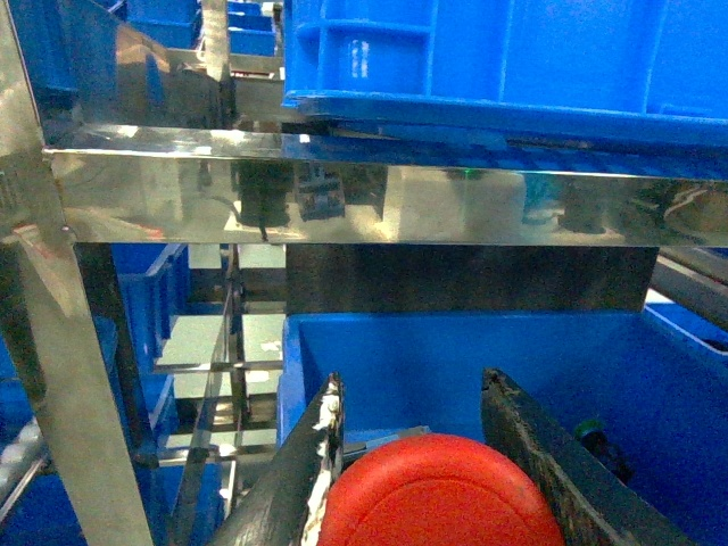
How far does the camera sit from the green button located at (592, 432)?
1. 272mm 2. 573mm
2
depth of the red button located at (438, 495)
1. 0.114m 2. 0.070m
2
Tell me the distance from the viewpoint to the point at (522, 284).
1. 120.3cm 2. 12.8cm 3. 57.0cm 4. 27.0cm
3
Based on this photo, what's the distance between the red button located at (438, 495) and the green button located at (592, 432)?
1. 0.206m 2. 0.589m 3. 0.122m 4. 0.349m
2
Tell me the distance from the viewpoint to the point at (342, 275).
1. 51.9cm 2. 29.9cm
1
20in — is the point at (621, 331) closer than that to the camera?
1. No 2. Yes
1
